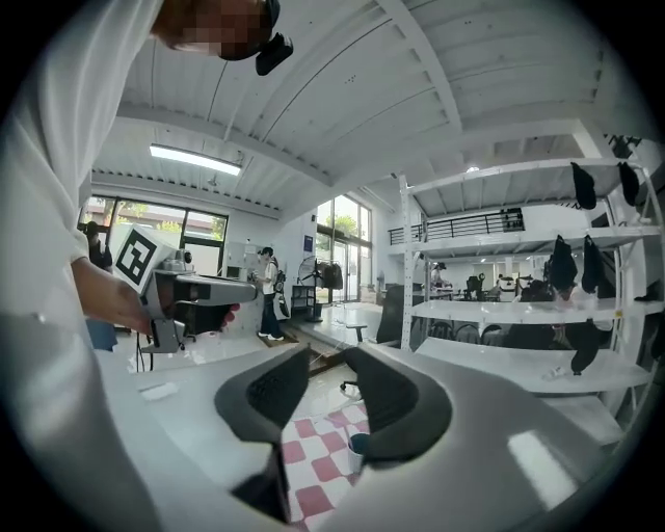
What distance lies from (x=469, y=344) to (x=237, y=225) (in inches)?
166.35

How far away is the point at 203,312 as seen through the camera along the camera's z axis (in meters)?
0.180

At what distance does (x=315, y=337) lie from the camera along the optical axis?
102.73 inches

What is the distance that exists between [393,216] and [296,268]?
619.4cm

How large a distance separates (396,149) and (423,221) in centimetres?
103.9

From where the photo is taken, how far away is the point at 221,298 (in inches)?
6.59

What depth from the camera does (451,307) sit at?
943 millimetres

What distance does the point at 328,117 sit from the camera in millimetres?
1309

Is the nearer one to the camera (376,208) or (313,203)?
(313,203)

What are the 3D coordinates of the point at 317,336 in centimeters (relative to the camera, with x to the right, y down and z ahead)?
(-28.1, 124.9, 260.0)

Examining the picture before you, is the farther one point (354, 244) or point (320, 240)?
point (354, 244)

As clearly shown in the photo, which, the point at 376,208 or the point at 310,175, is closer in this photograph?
the point at 310,175

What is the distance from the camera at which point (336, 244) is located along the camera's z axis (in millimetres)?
5419

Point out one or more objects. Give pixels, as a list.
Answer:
- cup (358, 450)
- cloth (313, 458)

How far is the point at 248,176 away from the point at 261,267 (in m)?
1.720

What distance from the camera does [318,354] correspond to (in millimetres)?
1964

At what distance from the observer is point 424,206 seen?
48.09 inches

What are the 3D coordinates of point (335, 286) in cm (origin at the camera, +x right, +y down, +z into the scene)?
(4.6, 63.2, 455.8)
